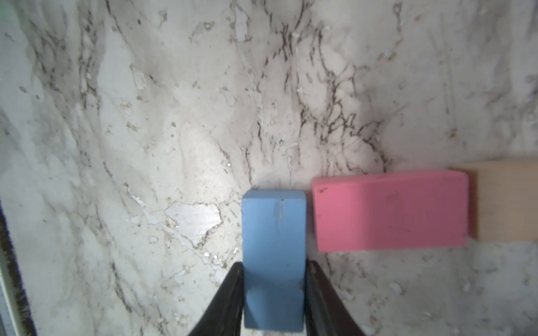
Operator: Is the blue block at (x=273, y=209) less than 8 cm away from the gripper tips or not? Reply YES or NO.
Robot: YES
